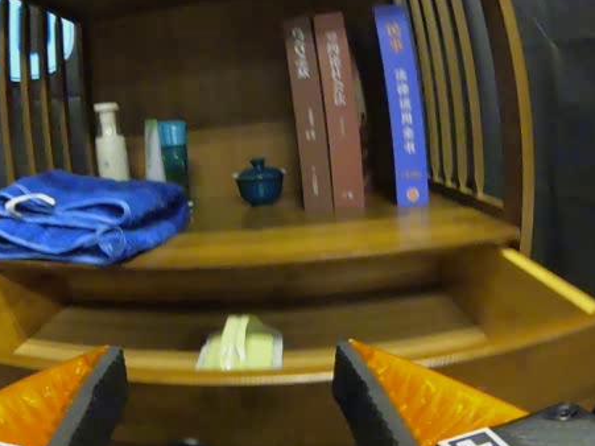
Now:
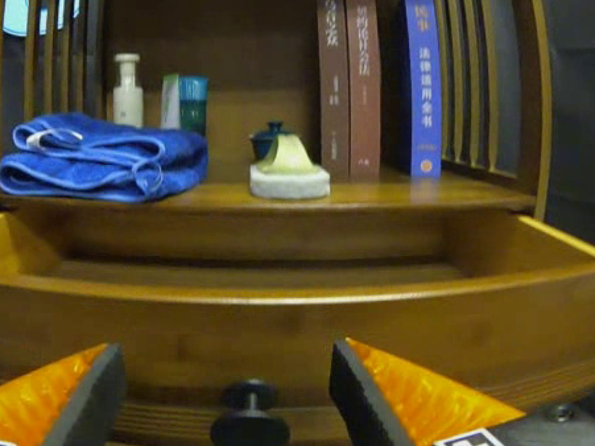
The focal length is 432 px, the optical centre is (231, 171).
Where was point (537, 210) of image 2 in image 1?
[523, 242]
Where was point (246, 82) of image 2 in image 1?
[228, 117]
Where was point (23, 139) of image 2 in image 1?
[2, 205]
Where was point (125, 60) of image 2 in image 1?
[104, 109]
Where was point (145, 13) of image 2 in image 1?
[124, 56]
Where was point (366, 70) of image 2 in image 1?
[341, 99]
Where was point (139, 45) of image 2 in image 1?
[119, 89]
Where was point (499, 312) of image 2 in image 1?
hidden
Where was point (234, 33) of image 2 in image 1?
[212, 68]
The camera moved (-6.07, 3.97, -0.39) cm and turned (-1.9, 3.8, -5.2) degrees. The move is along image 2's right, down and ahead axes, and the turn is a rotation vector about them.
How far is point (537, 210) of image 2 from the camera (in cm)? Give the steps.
Match in image 1: (523, 242)
Lens distortion: too large to triangulate
Estimated depth ≈ 32.9 cm
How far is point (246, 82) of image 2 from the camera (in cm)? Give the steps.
Match in image 1: (228, 117)
Lens distortion: too large to triangulate
Estimated depth ≈ 67.5 cm
